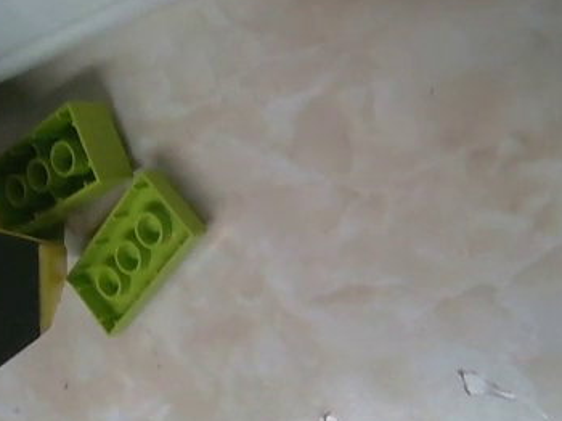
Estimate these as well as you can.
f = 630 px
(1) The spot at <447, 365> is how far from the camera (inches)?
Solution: 7.7 inches.
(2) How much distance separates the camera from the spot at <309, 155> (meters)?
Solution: 0.207 meters.
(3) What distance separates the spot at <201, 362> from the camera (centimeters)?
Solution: 24.2 centimeters.
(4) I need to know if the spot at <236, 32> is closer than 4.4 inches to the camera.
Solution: No.
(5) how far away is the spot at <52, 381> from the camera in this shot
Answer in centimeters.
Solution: 28.9 centimeters.
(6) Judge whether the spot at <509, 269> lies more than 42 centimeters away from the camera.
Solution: No.
